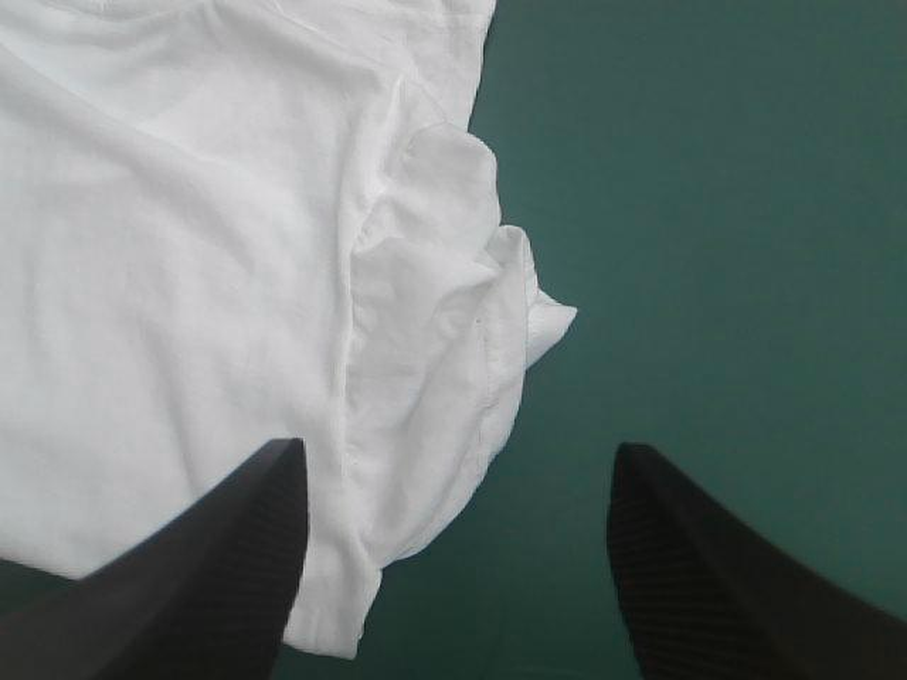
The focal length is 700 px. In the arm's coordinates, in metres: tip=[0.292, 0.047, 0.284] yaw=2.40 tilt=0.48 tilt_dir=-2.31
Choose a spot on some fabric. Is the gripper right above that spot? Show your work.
Fabric: at (257, 251)
Spot straight below the gripper: (451, 429)
Offset right in the picture ~ -0.091 m
Offset up in the picture ~ 0.078 m
Picture right, in the arm's axes = (cos(yaw), sin(yaw)) = (cos(2.40), sin(2.40)) = (-0.737, 0.675)
Picture up, in the arm's axes = (-sin(yaw), cos(yaw)) = (-0.675, -0.737)
Move = offset right * picture right + offset up * picture up = -0.091 * (-0.737, 0.675) + 0.078 * (-0.675, -0.737) = (0.014, -0.119) m
Target = tip + move = (0.292, 0.047) + (0.014, -0.119) = (0.306, -0.072) m
Distance to move = sqrt(0.014**2 + (-0.119)**2) = 0.120 m
Lined up (within 0.02 m)? 0.120 >= 0.02, so no
